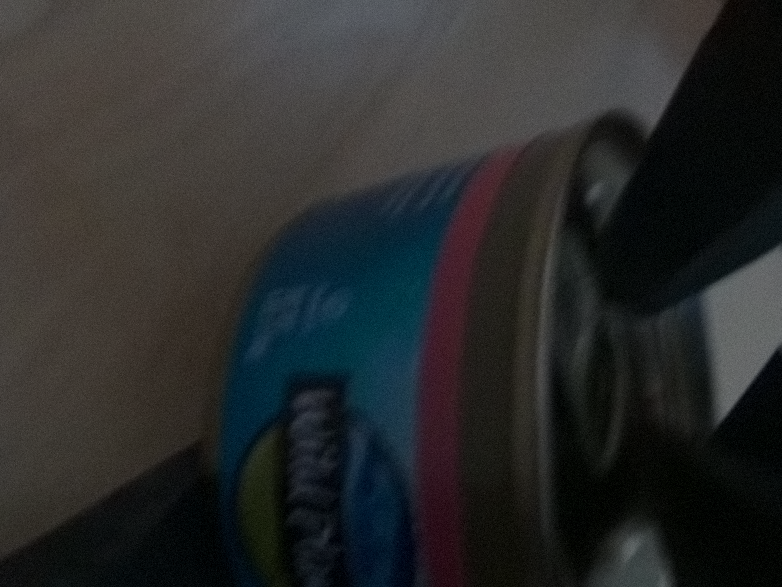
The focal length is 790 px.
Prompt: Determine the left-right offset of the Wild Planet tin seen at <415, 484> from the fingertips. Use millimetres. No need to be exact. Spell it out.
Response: Four millimetres left

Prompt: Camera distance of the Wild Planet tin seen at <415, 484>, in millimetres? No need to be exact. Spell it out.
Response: Eighty millimetres

